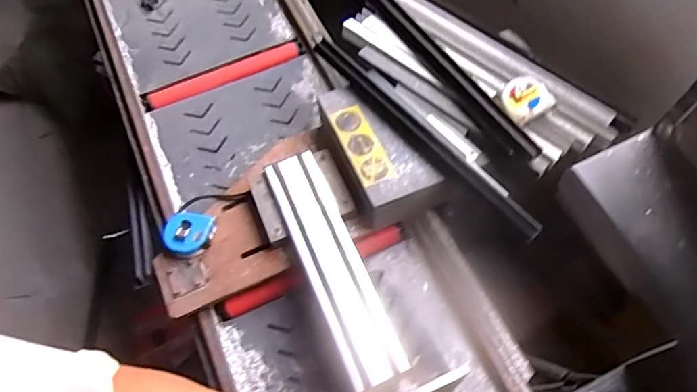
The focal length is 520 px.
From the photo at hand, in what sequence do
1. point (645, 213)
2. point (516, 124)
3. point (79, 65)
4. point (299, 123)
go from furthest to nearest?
point (79, 65) > point (299, 123) > point (516, 124) > point (645, 213)

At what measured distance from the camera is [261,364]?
77.1 cm

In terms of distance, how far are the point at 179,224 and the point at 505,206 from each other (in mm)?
484

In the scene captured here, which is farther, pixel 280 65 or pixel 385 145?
pixel 280 65

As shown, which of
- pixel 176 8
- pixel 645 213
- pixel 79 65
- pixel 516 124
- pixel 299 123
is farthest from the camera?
pixel 79 65

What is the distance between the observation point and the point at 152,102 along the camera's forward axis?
1008mm

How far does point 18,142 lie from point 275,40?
127.6 centimetres

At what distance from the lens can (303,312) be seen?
79.3 centimetres

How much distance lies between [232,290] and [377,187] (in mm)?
262

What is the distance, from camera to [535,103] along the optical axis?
0.755m

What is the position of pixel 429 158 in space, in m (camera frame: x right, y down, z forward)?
(0.122, -0.056, 0.781)

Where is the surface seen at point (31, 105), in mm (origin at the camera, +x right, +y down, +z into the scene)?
(-1094, -313, 1860)

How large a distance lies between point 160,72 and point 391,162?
21.55 inches

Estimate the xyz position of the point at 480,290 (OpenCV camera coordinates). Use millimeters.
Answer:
(205, 148, 803)

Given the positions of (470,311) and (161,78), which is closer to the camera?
(470,311)

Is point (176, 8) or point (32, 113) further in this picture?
point (32, 113)

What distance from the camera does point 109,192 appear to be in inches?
67.39

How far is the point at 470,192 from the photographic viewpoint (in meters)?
0.780

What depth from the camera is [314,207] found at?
2.545 feet

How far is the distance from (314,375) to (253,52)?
0.636 metres

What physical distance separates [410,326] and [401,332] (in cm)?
1.6

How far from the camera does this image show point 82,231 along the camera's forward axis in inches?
67.75

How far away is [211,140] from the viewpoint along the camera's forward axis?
95.8 cm
